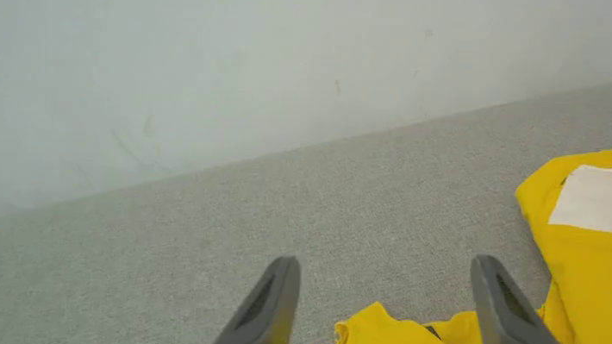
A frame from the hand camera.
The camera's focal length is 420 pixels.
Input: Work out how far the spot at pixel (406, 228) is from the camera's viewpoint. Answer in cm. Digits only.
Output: 28.6
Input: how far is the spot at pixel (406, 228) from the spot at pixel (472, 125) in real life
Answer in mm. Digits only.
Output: 163
